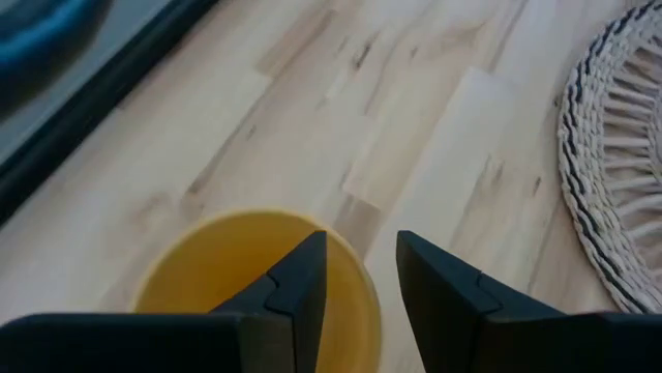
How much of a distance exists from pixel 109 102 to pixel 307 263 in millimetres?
269

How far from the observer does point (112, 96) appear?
0.267 meters

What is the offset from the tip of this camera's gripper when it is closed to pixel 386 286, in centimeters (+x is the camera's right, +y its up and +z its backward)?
(2.4, -4.4, -10.7)

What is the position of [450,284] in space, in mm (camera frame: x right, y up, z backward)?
(24, -20, -69)

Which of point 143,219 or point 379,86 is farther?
point 379,86

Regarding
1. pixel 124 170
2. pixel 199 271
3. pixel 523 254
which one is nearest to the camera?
pixel 199 271

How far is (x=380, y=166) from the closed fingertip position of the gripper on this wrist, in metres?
0.146

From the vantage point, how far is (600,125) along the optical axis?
252mm

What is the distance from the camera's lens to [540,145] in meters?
0.252

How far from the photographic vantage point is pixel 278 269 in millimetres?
77

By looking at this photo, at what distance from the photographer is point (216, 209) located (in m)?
0.239

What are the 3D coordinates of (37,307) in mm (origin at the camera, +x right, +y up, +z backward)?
(-193, -77, -217)

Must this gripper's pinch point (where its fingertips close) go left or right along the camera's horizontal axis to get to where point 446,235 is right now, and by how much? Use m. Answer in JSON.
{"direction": "right", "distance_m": 0.067}

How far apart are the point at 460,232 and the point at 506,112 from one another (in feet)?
0.356

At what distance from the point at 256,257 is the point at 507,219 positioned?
0.180 m

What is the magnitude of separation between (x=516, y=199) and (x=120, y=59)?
0.327m

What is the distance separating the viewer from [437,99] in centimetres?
26.9

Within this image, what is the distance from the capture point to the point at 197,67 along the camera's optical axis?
0.938 feet

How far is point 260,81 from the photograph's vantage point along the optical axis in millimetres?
280

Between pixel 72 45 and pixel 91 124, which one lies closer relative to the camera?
pixel 91 124

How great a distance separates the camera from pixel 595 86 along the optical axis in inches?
10.42

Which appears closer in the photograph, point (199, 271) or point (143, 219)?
point (199, 271)

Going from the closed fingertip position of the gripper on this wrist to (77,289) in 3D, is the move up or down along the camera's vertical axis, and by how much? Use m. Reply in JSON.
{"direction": "down", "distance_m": 0.047}

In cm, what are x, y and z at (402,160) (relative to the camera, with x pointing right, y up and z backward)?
(5.2, 2.2, -25.0)

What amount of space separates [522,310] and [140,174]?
0.868 feet

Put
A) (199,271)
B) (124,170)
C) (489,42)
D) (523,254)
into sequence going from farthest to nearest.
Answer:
(489,42), (124,170), (523,254), (199,271)

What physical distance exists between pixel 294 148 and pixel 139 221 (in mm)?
123
